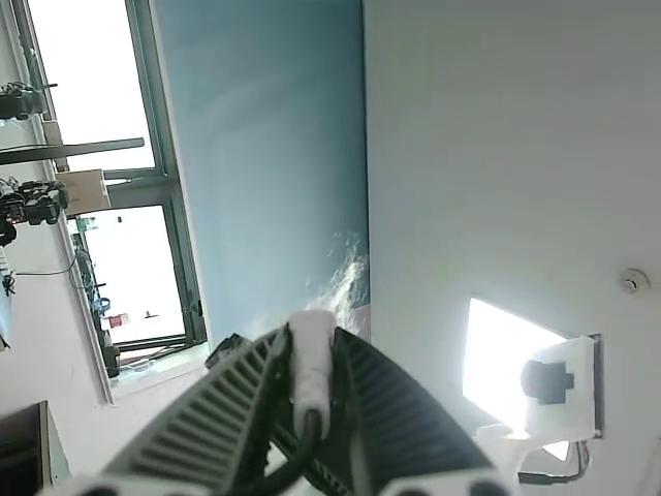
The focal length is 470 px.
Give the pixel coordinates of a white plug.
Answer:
(309,357)

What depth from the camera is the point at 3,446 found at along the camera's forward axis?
190.6 cm

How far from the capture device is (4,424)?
6.197 feet

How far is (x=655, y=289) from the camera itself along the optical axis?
0.905m

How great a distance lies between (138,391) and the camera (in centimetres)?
208.7
